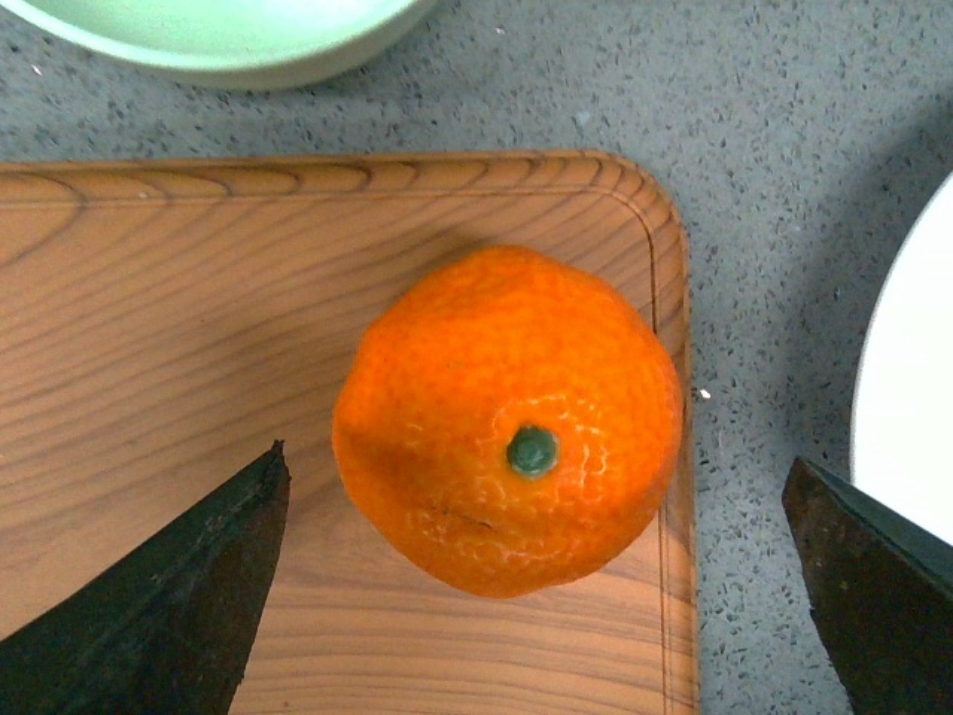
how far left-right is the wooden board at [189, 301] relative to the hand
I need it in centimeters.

Left: 8.8 centimeters

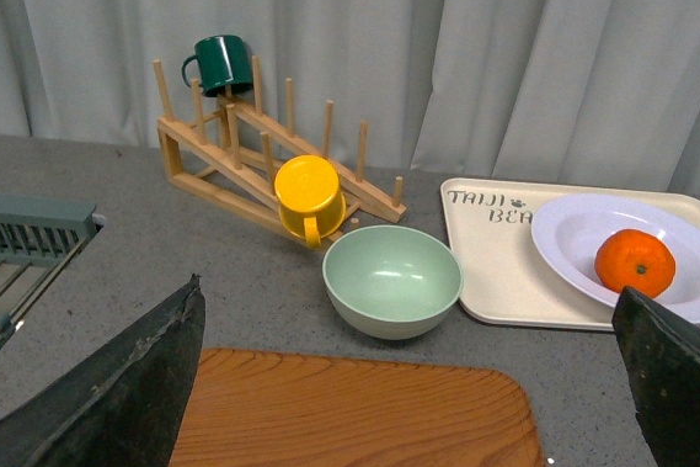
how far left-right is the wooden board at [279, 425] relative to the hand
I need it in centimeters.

Left: 7.2 centimeters

